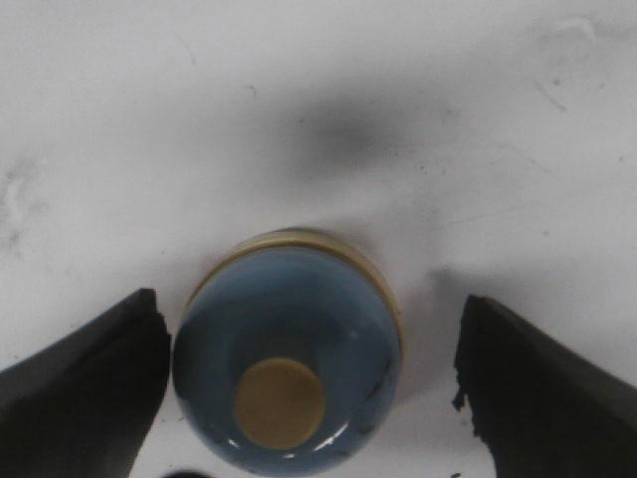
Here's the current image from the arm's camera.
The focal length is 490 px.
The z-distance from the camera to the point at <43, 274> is 15.0 cm.
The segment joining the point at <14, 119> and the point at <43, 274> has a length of 4.8 cm.
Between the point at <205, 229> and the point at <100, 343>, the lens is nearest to the point at <100, 343>.
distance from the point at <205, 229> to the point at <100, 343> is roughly 6.7 cm
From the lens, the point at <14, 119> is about 14.8 cm away.
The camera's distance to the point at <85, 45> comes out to 14.7 cm.
